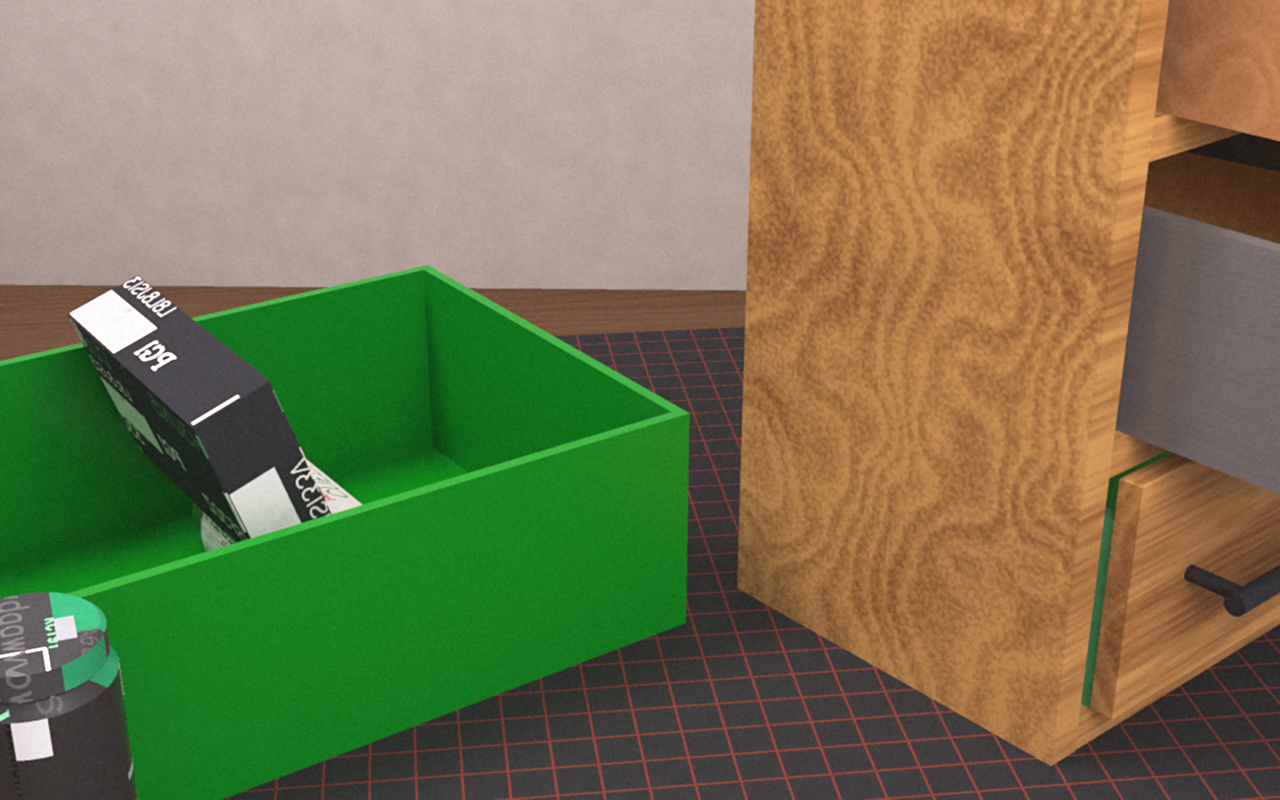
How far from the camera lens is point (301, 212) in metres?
3.133

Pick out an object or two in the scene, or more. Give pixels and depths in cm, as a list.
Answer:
- box [199, 412]: 80.8 cm

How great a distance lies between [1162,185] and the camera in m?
0.851

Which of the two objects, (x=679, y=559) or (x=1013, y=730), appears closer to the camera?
(x=1013, y=730)

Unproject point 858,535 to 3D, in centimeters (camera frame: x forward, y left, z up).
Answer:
(87.6, -10.7, -6.6)

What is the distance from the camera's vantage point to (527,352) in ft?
3.233

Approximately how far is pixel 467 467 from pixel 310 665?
11.70 inches

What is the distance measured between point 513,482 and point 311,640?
11.7 centimetres

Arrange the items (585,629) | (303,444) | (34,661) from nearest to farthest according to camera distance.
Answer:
(34,661)
(585,629)
(303,444)

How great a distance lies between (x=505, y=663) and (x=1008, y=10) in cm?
38.4

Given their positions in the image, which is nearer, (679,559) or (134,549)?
(679,559)

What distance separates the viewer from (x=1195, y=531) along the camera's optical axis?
812 millimetres

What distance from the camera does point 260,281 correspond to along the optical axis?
3188 mm

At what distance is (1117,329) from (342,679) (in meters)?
0.373

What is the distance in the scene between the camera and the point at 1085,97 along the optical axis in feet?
2.313

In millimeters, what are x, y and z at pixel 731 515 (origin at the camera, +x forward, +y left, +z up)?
(1038, -53, -67)

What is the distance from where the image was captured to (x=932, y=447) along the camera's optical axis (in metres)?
0.821

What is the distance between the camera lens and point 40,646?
0.654m
